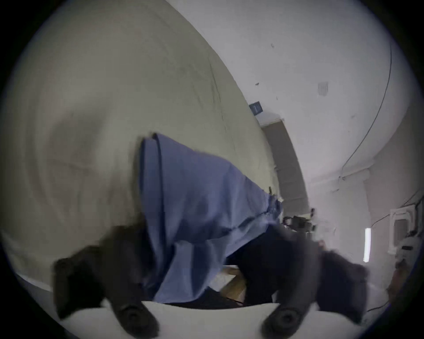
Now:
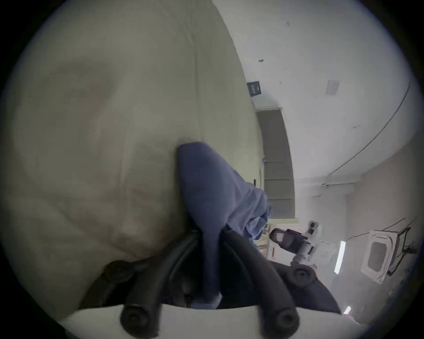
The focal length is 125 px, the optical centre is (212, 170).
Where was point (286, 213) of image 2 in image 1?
[301, 210]
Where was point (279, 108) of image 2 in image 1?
[281, 120]
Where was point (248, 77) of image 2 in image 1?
[249, 100]
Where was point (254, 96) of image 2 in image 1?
[257, 115]
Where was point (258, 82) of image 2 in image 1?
[258, 102]
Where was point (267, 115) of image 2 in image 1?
[272, 129]
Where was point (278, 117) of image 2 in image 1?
[281, 128]
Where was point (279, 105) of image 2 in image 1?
[281, 117]
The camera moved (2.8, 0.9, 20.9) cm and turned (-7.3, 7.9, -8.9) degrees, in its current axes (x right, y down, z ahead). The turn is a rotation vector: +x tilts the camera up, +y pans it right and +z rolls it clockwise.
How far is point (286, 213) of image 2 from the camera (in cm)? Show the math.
In image 1: (301, 210)
Lens distortion: too large to triangulate
Depth ≈ 85.4 cm
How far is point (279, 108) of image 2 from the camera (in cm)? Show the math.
In image 1: (281, 120)
Lens distortion: too large to triangulate
Depth ≈ 116.8 cm
